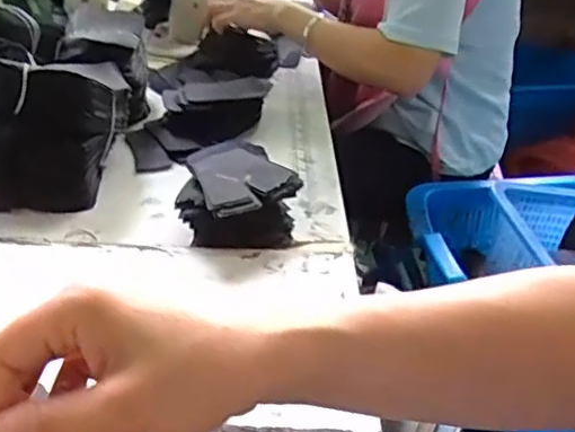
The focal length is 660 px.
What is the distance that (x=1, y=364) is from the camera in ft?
0.883

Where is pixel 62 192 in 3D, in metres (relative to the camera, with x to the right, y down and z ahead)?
(-0.234, -0.025, 0.666)

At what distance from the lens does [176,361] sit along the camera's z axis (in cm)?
26.3

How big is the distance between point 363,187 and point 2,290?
0.722 m

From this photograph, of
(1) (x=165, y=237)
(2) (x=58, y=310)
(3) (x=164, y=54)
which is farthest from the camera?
(3) (x=164, y=54)

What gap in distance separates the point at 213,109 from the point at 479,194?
1.292 feet

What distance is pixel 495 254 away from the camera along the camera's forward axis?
2.861 ft

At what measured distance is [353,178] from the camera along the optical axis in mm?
1147

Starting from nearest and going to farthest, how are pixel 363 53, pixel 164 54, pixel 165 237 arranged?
pixel 165 237
pixel 363 53
pixel 164 54

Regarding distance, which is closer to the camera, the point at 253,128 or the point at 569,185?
the point at 253,128

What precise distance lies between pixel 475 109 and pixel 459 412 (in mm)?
761

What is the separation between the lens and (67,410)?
0.254 meters

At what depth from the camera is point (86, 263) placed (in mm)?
582

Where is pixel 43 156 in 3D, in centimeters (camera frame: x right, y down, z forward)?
(-25.3, -6.2, 66.2)

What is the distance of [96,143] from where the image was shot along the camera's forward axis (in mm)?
679

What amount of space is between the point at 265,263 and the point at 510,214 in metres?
0.383

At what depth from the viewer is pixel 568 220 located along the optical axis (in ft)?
2.921

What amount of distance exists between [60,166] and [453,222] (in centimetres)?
54.6

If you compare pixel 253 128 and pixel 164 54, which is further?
pixel 164 54

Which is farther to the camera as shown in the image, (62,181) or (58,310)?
(62,181)

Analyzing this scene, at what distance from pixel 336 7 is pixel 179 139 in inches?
19.29

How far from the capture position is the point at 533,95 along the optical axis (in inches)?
70.63

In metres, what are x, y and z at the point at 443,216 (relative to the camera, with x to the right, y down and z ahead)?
(0.218, 0.000, 0.939)
